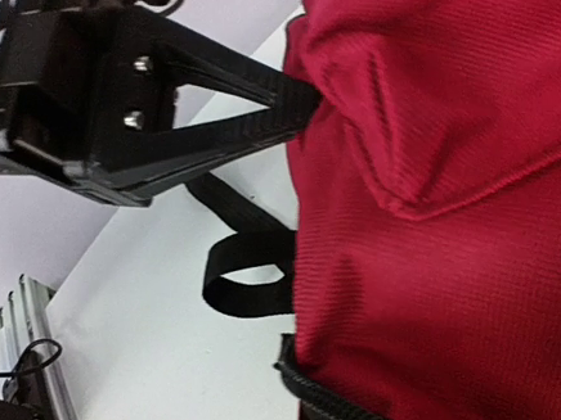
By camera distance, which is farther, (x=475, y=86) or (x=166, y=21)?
(x=166, y=21)

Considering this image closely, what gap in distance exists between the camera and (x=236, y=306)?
0.879ft

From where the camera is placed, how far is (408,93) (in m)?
0.074

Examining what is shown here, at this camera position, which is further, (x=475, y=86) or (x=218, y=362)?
(x=218, y=362)

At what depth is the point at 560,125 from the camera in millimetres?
67

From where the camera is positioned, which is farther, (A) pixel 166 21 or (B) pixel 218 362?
(B) pixel 218 362

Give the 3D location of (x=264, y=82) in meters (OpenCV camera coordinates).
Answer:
(-0.006, -0.046, 0.155)

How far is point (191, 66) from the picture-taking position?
159 mm

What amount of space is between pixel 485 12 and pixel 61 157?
133 millimetres

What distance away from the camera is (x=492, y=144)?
0.074 metres

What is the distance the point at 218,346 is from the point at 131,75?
19.8 centimetres

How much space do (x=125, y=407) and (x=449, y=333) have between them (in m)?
0.300

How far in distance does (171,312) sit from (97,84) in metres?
0.223

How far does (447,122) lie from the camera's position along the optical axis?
75 mm

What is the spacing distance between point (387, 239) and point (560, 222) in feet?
0.108

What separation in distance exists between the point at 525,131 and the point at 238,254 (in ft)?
0.671

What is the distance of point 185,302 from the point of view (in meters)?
0.324

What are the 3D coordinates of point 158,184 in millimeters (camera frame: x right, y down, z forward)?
(-45, -10, 161)

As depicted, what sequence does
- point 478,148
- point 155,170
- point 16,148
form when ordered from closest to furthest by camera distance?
point 478,148
point 16,148
point 155,170

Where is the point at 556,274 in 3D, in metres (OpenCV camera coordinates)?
(0.047, 0.010, 0.066)

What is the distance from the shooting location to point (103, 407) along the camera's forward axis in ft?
1.036

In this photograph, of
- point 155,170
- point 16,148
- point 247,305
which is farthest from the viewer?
point 247,305

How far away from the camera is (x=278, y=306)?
26.5 cm
